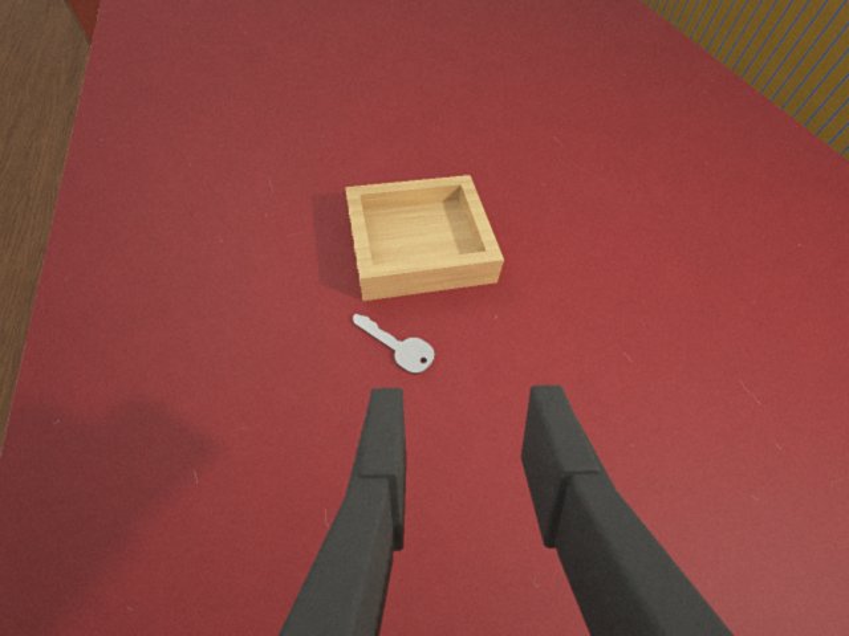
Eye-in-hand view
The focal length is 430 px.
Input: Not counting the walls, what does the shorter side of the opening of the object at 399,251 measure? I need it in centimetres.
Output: 6
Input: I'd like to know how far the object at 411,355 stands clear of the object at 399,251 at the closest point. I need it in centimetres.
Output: 1
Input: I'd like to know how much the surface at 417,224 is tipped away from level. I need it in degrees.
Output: 0
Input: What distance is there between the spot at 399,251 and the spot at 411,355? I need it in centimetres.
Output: 7
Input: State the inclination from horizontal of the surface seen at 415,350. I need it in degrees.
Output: 1
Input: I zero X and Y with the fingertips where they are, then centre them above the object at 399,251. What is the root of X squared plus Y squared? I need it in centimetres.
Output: 16
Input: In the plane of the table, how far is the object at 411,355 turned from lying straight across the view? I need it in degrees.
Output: 36
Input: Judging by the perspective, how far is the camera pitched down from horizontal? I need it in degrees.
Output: 57
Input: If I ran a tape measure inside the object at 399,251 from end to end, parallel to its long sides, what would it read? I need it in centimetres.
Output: 7
